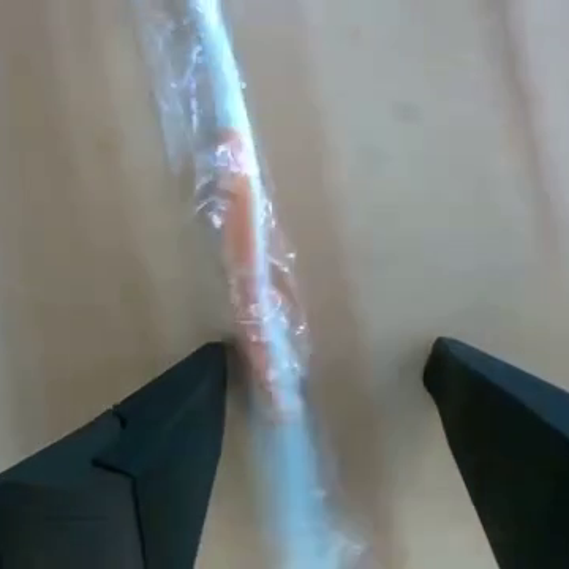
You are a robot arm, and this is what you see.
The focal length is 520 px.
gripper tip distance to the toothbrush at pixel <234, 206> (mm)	41
